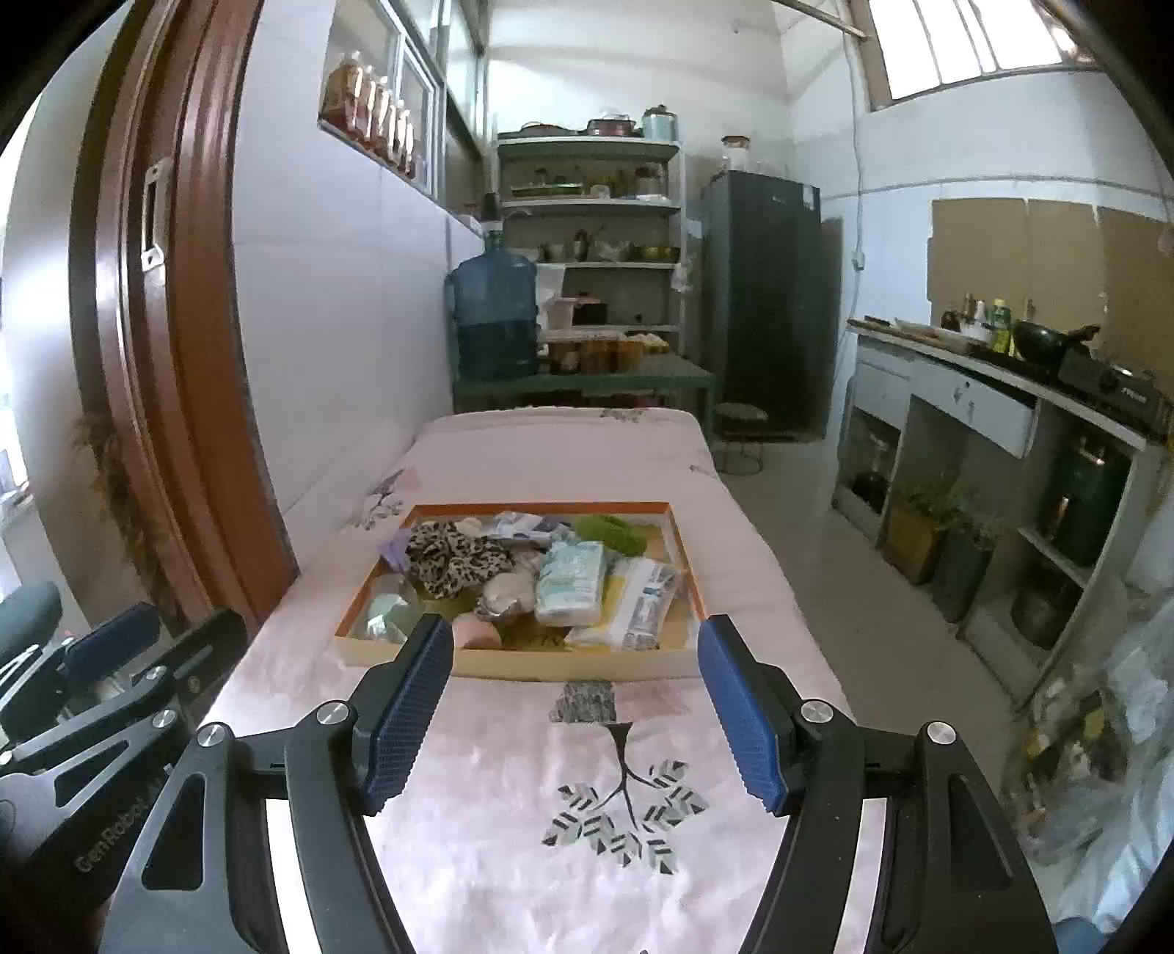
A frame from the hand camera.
Provide the 3D position vector of the tissue pack in the camera's frame, axes x forward, y left, z up, in meters.

(0.354, 0.005, -0.064)

x, y, z in meters of the pink puff relative to the camera (x forward, y left, z up)?

(0.321, 0.076, -0.094)

Tell me the coordinates of the printed white packet in the camera's frame of reference, where the axes are x forward, y left, z up, in meters.

(0.362, -0.054, -0.081)

